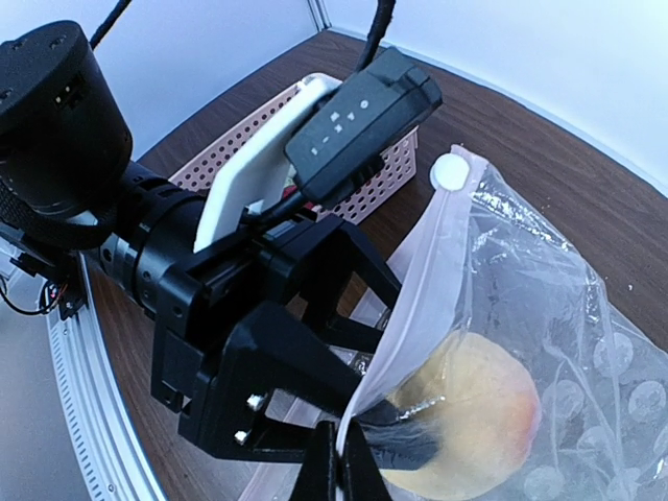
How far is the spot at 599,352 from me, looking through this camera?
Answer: 26 centimeters.
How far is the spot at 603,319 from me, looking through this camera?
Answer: 28 centimeters.
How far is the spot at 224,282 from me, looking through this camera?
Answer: 11 centimeters.
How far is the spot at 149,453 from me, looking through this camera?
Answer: 33 centimeters.
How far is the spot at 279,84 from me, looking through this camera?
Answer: 64 centimeters.
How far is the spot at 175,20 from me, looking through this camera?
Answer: 56 centimeters.
